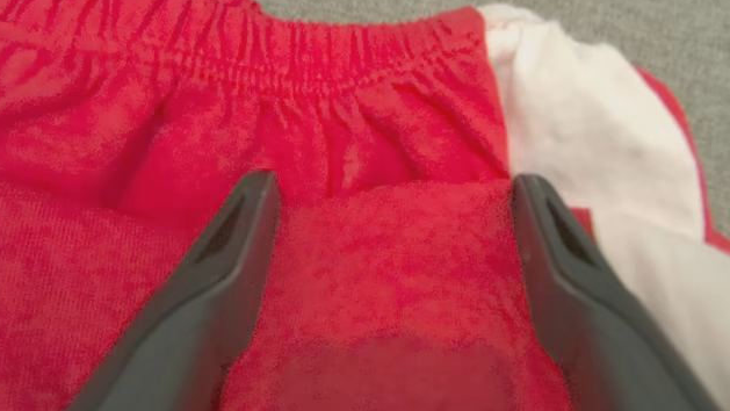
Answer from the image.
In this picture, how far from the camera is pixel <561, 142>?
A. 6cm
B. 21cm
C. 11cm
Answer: C. 11cm
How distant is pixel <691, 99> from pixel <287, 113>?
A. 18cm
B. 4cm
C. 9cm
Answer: C. 9cm
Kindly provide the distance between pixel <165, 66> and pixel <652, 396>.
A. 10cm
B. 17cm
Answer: A. 10cm
